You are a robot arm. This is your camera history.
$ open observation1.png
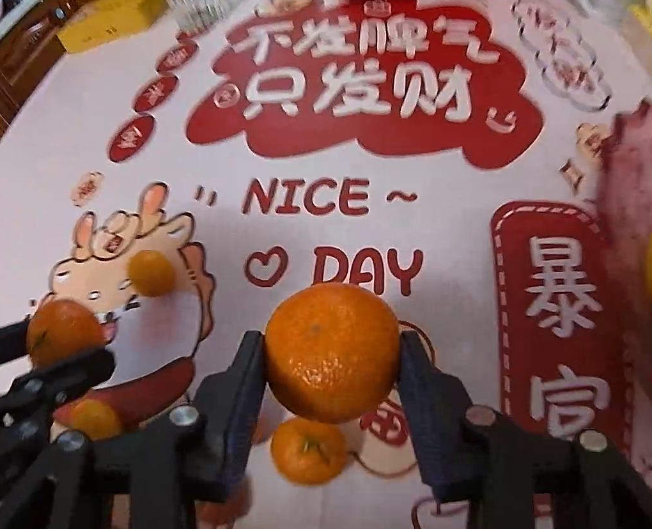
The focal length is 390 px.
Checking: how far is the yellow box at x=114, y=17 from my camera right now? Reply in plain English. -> I'd estimate 16.9 inches.
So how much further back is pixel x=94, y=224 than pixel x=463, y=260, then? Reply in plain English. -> 2.4 inches.
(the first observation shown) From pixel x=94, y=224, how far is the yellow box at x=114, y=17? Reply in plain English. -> It's about 14.6 inches.
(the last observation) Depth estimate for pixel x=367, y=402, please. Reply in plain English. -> 4.2 inches from the camera.
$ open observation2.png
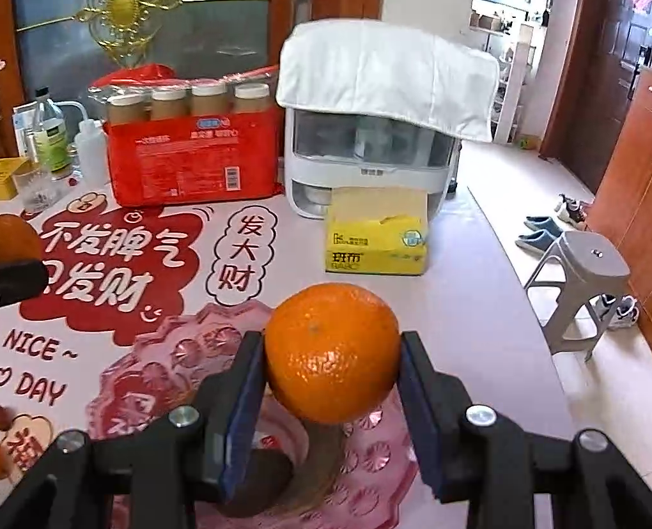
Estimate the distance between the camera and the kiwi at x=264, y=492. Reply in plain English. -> About 10.4 inches from the camera.
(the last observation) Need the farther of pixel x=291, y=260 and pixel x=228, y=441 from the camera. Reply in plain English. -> Pixel x=291, y=260.
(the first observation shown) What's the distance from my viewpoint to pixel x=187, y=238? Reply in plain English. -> About 10.8 inches.
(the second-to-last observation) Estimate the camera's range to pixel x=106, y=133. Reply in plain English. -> That's 13.9 inches.
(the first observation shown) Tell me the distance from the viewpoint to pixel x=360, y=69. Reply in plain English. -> Somewhere near 13.0 inches.
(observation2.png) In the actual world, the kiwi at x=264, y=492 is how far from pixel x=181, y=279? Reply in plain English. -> The distance is about 12.3 inches.
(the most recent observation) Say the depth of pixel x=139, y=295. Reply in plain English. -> Estimated at 18.3 inches.
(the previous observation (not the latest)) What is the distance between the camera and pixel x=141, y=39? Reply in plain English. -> About 17.4 inches.
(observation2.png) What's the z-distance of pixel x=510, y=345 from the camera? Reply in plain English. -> Pixel x=510, y=345 sits about 17.5 inches away.
